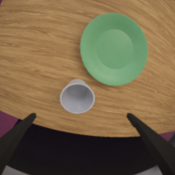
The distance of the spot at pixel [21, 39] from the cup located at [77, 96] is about 261 millimeters.
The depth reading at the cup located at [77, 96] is 296 millimeters.
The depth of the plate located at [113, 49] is 259 millimeters.
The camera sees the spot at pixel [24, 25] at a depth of 202 millimeters.
